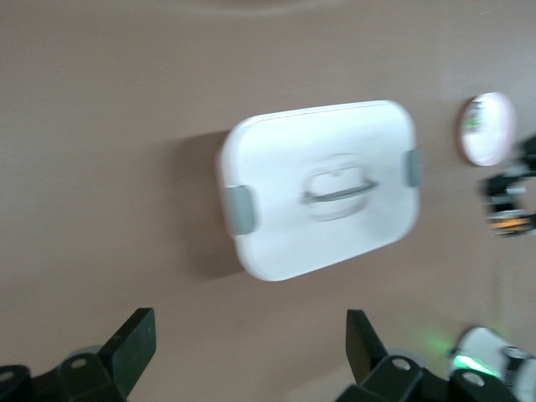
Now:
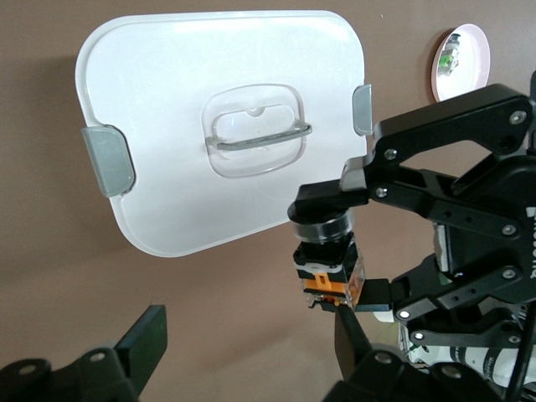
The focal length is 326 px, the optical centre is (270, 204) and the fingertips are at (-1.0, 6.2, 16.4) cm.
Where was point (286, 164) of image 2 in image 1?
[357, 210]
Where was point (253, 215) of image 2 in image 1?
[334, 249]
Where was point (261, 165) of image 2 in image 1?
[339, 211]
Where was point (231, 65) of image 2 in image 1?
[321, 142]
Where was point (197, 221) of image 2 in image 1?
[295, 253]
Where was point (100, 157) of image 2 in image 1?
[239, 206]
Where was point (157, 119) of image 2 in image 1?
[275, 180]
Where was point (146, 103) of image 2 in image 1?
[269, 169]
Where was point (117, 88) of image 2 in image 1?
[254, 160]
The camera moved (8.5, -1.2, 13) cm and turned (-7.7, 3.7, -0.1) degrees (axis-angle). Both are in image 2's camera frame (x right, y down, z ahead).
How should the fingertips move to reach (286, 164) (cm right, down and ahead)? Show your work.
Match in image 1: (357, 210)
Lens distortion: small
Corrected for the turn = (357, 210) rotated by (7.7, -3.7, 0.1) degrees = (335, 166)
Shift in x = 335 − 286 = 49 px
Pixels from centre = 335 − 270 = 65 px
Depth = (focal length × move right − pixels from centre × move ahead) / shift = (326 × 8.5 − 65 × 13) / 49 = (2771 − 845) / 49 = 1926 / 49 = 39.3 cm
Right of the camera = (x − centre x) × depth / focal length = (286 − 270) × 39.3 / 326 = 1.9 cm
Down from the camera = (y − centre y) × depth / focal length = (164 − 204) × 39.3 / 326 = -4.8 cm
From the fingertips = (right, down, depth) − fingertips = (1.9, -4.8, 39.3) − (-1.0, 6.2, 16.4) = (2.9, -11.0, 22.9) cm
Between the fingers? no
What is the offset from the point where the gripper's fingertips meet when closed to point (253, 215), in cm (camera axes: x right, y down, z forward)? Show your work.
Match in image 1: (334, 249)
Lens distortion: small
Corrected for the turn = (334, 249) rotated by (7.7, -3.7, 0.1) degrees = (312, 205)
Shift in x = 312 − 253 = 59 px
Pixels from centre = 312 − 270 = 42 px
Depth = (focal length × move right − pixels from centre × move ahead) / shift = (326 × 8.5 − 42 × 13) / 59 = (2771 − 546) / 59 = 2225 / 59 = 37.7 cm
Right of the camera = (x − centre x) × depth / focal length = (253 − 270) × 37.7 / 326 = -2.0 cm
Down from the camera = (y − centre y) × depth / focal length = (215 − 204) × 37.7 / 326 = 1.3 cm
From the fingertips = (right, down, depth) − fingertips = (-2.0, 1.3, 37.7) − (-1.0, 6.2, 16.4) = (-1.0, -4.9, 21.3) cm
Between the fingers? no
